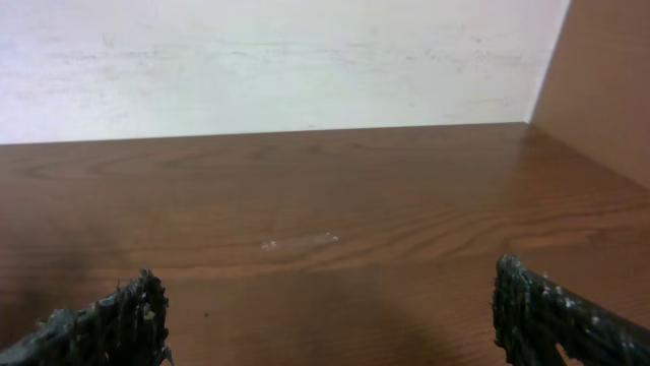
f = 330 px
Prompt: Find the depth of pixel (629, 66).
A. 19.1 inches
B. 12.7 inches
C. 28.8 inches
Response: A. 19.1 inches

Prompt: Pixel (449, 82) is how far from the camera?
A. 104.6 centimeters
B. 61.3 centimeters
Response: B. 61.3 centimeters

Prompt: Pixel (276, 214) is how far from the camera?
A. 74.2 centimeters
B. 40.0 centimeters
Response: B. 40.0 centimeters

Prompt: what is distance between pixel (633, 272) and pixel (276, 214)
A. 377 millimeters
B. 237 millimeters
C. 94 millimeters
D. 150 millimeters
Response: A. 377 millimeters

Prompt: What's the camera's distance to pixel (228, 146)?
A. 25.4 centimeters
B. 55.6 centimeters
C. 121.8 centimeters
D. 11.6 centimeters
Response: B. 55.6 centimeters

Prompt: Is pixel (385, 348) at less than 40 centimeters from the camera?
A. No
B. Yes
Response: B. Yes

